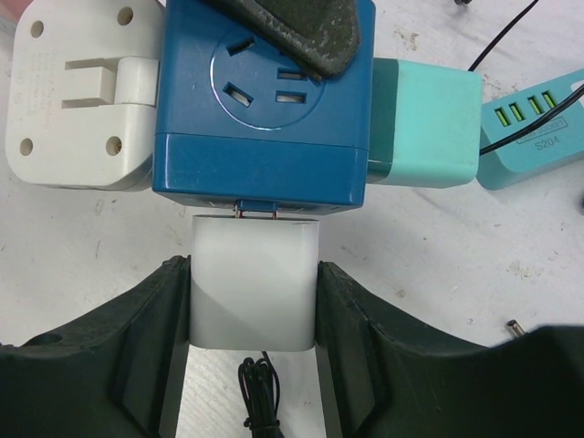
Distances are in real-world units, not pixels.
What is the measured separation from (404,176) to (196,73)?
0.072 m

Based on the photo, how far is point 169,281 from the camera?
4.39 inches

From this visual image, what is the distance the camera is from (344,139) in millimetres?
104

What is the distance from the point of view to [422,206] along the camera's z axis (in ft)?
0.877

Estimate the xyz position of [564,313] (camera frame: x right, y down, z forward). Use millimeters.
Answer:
(163, 57, 250)

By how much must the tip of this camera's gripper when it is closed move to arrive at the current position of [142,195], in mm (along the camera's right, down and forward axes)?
(-89, -34, 121)

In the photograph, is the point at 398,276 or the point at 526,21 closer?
the point at 398,276

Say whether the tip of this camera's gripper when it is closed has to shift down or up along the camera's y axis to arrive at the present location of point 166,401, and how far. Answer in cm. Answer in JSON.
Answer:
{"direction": "down", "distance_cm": 2.9}

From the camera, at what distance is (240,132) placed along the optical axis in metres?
0.102

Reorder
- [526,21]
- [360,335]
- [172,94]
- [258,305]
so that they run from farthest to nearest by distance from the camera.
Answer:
[526,21]
[258,305]
[172,94]
[360,335]

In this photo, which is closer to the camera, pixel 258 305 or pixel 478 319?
pixel 258 305

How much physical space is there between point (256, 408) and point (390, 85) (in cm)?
19.0

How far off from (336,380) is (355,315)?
21mm

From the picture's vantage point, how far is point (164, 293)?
103 millimetres

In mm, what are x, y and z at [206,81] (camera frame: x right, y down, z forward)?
(-22, -36, 101)

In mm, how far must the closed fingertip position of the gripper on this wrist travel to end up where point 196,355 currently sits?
124

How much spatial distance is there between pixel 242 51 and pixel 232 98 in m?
0.013

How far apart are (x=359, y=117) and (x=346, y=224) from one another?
163 mm

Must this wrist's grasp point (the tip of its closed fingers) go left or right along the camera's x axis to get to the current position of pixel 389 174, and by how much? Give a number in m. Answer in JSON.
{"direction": "right", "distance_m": 0.046}

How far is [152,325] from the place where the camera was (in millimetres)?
87

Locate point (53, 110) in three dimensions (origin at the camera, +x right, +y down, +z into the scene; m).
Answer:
(-0.073, -0.033, 0.115)

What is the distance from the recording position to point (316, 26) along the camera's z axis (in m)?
0.100

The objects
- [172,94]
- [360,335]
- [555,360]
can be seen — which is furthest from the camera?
[172,94]

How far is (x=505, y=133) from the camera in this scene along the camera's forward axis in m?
0.247

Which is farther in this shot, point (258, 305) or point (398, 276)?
point (398, 276)

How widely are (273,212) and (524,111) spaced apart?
0.209m

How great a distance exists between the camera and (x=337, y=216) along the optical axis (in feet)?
0.872
